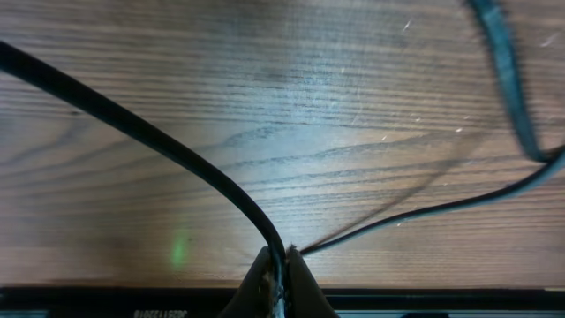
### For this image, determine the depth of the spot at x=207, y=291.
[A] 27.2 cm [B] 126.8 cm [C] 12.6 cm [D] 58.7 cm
A

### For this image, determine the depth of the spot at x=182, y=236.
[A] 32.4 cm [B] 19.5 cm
B

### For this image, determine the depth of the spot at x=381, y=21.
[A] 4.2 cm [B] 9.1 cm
B

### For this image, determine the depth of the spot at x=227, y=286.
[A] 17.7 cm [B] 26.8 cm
B

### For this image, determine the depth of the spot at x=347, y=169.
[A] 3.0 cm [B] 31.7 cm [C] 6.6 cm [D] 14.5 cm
D

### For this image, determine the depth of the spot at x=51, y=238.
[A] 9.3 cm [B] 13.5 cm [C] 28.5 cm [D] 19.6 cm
D

